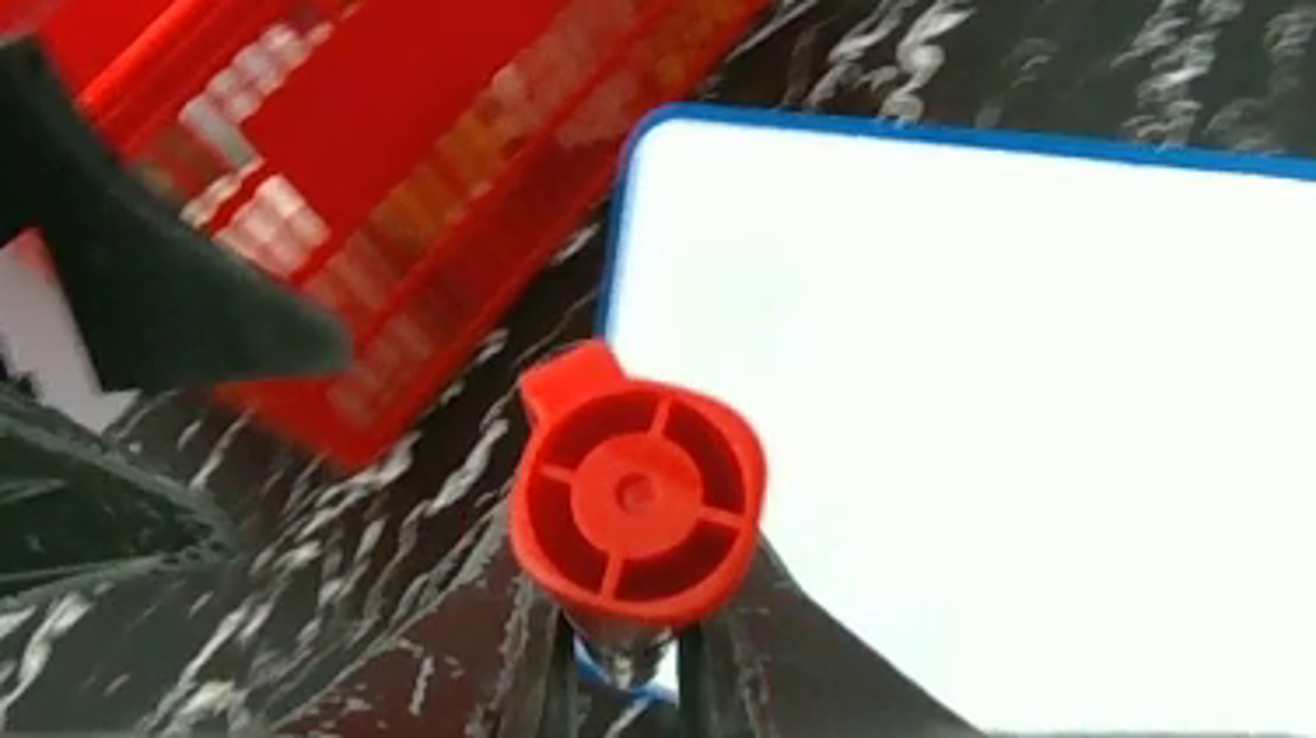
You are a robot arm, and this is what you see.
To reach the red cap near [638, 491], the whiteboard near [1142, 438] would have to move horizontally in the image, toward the left.
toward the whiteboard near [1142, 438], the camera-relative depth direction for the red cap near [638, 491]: farther
